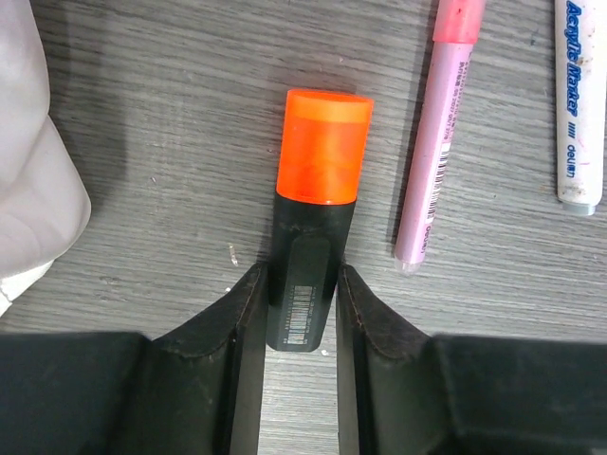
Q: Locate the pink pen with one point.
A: (438, 142)
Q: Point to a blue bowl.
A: no blue bowl in this image
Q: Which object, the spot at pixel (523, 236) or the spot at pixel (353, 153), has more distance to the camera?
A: the spot at pixel (523, 236)
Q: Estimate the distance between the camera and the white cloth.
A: 4.2 inches
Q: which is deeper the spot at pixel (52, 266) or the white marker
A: the spot at pixel (52, 266)
